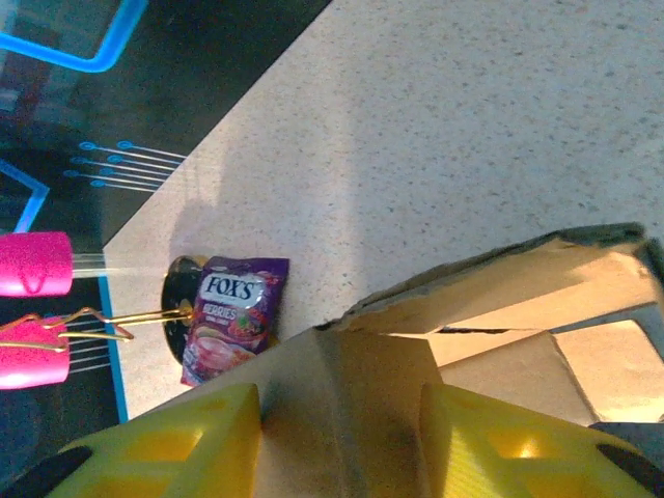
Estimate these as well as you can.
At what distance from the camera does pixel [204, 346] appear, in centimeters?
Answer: Estimated at 44.9 centimeters.
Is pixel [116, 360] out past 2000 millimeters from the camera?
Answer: nope
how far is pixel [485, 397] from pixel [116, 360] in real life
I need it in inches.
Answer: 34.9 inches
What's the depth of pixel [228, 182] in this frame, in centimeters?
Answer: Roughly 51.4 centimeters from the viewpoint.
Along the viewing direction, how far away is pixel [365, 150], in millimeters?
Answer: It's about 366 millimeters away.
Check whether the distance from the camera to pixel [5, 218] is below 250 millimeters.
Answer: nope
